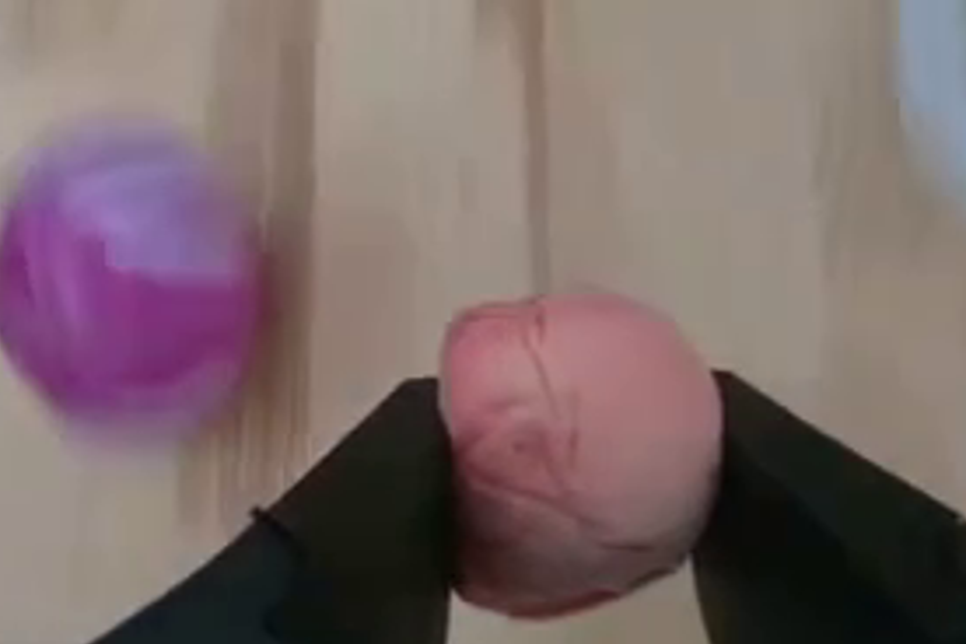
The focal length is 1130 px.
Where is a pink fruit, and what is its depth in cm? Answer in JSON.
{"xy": [575, 453], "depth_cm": 8.9}
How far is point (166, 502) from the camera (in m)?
0.218
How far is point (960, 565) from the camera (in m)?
0.067
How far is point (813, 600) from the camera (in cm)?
7.3
